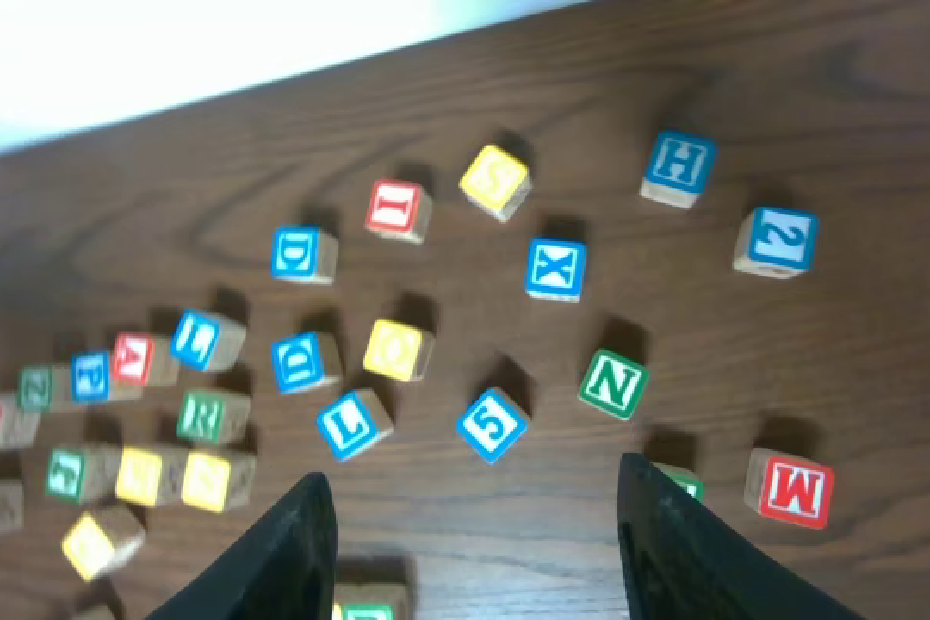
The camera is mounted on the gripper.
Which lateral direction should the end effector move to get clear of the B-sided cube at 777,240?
Left.
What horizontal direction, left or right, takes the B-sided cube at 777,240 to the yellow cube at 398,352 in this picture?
Left.
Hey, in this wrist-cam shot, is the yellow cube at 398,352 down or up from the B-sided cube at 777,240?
Down.
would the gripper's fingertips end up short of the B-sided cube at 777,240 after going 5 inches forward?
Yes.
